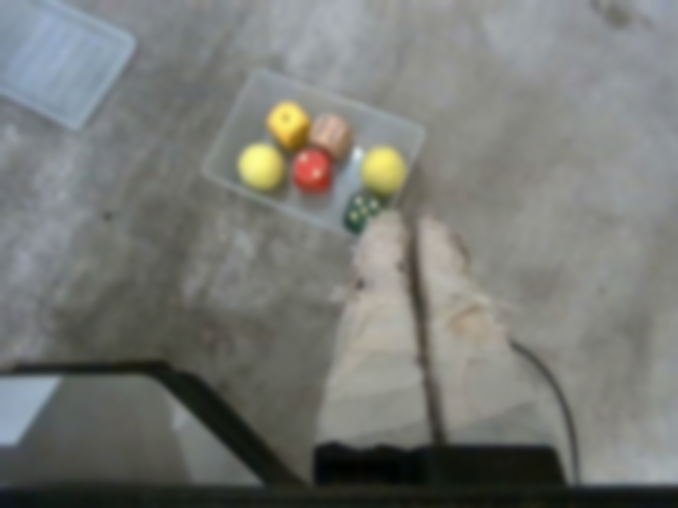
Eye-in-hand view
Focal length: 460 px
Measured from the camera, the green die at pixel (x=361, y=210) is 615 millimeters away.
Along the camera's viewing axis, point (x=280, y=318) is 653 millimeters out.
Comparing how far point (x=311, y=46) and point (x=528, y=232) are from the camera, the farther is point (x=311, y=46).
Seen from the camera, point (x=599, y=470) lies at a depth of 564 millimeters.
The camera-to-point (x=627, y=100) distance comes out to 659 millimeters.
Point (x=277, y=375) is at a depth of 637 millimeters.
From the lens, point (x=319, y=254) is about 665 millimeters away.
